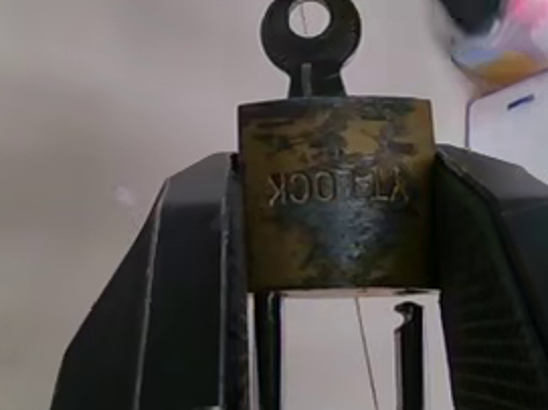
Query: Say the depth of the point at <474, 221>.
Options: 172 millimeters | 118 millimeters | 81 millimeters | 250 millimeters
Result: 81 millimeters
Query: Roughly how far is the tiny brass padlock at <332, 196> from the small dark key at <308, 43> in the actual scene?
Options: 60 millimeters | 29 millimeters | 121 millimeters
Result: 29 millimeters
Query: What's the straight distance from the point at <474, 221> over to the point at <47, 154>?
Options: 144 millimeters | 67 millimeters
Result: 144 millimeters
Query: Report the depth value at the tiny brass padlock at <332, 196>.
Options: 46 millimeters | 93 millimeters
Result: 93 millimeters
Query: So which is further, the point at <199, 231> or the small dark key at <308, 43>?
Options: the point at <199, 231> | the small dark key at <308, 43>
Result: the small dark key at <308, 43>
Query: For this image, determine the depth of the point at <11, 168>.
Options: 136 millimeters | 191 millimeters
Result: 191 millimeters
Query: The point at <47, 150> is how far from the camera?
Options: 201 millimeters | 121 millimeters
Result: 201 millimeters
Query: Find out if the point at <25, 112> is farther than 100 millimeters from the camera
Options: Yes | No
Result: Yes
